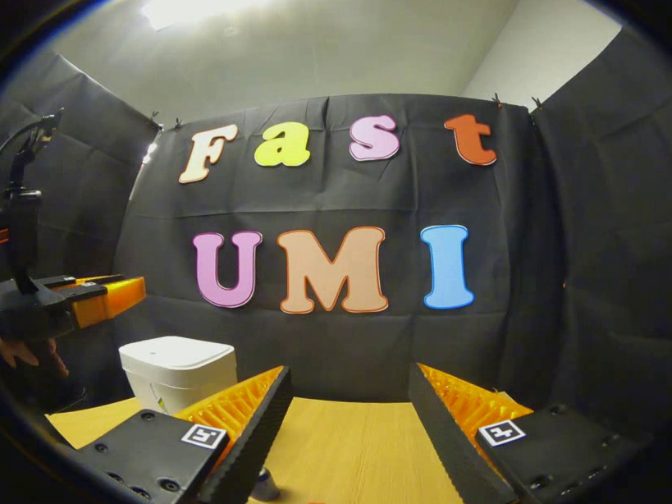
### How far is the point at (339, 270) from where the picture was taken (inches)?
34.1 in.

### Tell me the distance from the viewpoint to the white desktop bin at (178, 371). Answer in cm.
32.7 cm.

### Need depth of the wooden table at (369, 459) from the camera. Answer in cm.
40.8 cm.

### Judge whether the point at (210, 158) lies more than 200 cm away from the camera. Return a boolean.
False

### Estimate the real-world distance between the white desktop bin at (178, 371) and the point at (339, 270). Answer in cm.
61.5 cm.

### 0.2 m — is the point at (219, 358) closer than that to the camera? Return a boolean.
False

